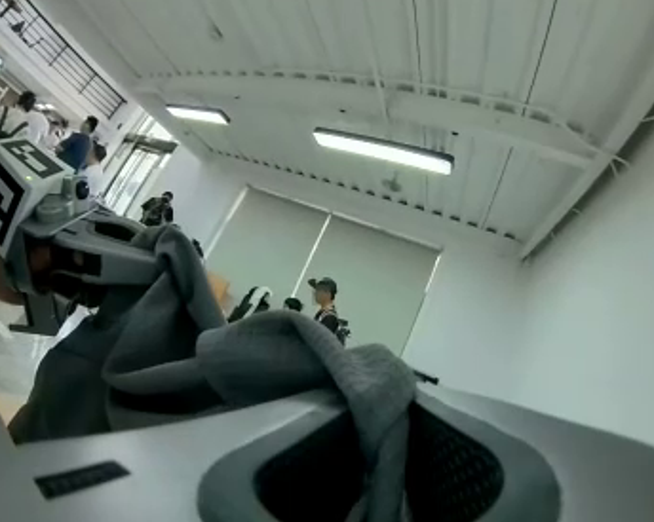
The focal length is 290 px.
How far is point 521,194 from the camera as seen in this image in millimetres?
2124

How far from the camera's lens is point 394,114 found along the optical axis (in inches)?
70.57

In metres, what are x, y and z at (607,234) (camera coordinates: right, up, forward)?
(1.568, 0.145, 1.142)

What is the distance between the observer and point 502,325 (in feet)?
8.748

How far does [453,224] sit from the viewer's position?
3230mm

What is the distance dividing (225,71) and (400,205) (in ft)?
8.244

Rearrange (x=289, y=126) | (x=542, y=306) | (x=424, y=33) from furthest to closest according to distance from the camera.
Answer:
1. (x=289, y=126)
2. (x=542, y=306)
3. (x=424, y=33)

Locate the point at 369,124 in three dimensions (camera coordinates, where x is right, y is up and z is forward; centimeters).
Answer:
(33.3, 116.9, 228.2)

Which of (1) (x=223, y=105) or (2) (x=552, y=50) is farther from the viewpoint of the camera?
(1) (x=223, y=105)

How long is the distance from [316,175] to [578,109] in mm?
3251

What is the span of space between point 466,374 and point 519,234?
168.7cm

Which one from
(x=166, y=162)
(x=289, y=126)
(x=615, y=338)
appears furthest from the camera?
(x=166, y=162)

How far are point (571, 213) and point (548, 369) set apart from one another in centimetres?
131.0

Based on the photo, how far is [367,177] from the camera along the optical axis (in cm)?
327.7

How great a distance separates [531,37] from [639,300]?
4.484ft

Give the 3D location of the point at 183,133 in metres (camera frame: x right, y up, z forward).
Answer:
(-2.433, 2.050, 4.452)

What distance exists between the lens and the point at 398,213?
3548mm

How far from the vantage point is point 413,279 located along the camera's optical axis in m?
3.384

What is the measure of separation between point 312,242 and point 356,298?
1027 millimetres

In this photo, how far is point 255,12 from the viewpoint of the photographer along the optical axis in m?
1.702

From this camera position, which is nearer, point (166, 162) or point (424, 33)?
point (424, 33)

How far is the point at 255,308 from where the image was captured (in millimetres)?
3732

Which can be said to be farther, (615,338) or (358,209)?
(358,209)
